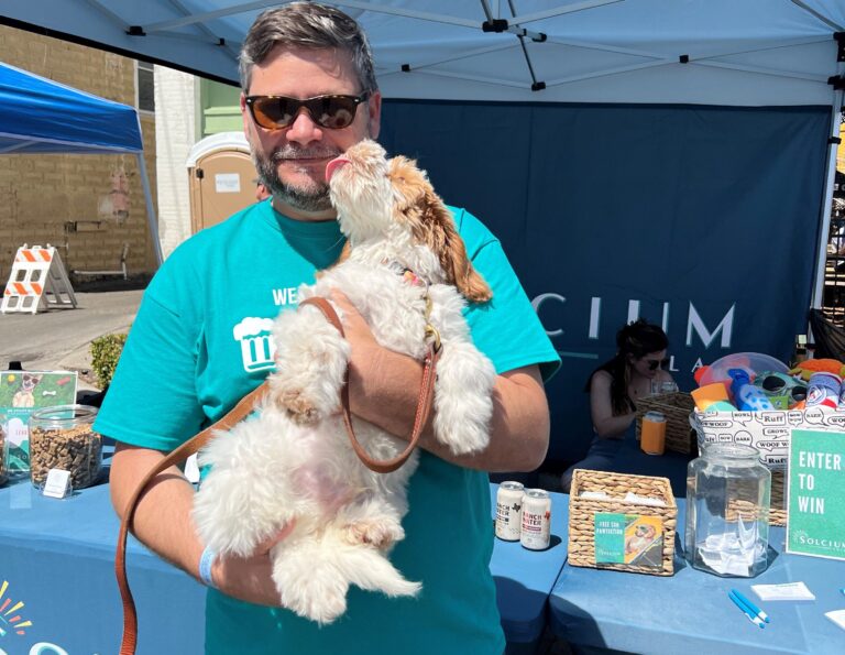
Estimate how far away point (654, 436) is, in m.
3.62
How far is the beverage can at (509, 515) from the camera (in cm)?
249.8
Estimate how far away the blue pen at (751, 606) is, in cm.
203.6
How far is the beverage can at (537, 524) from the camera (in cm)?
242.0
